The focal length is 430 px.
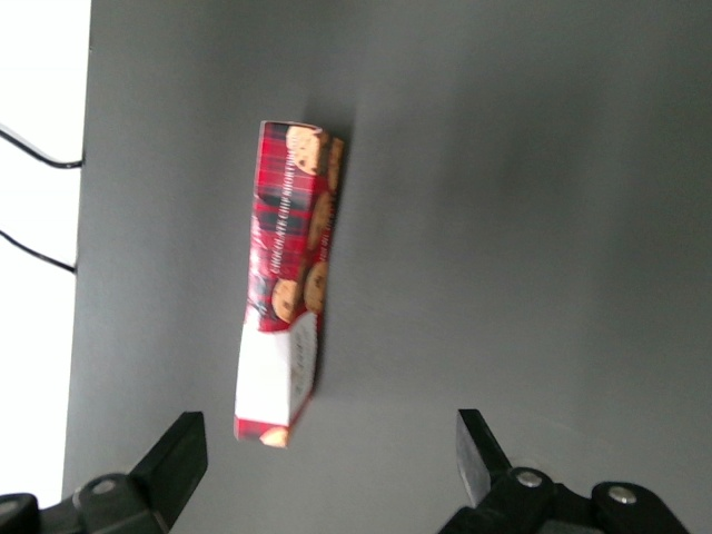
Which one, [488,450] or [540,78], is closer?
[488,450]

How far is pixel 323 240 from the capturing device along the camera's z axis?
36.2cm

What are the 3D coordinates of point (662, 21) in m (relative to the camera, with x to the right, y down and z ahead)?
(0.229, -0.190, 0.325)

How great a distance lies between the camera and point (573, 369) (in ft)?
1.24

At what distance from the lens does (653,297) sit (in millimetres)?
360

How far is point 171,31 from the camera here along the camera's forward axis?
0.36 m

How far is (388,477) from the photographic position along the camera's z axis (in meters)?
0.41

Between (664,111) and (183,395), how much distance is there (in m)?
0.49

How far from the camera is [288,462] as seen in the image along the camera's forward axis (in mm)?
420

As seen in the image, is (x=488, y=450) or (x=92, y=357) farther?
(x=92, y=357)

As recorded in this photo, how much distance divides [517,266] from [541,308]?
0.140 feet

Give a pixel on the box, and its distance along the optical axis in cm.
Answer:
(287,284), 30.1 cm

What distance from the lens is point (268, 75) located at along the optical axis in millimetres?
361

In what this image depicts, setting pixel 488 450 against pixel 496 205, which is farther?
pixel 496 205

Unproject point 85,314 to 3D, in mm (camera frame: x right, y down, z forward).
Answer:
(-267, 40, 417)

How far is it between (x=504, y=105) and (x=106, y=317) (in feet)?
1.34

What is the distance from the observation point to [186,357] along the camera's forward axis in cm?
41.2

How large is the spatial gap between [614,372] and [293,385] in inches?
10.91
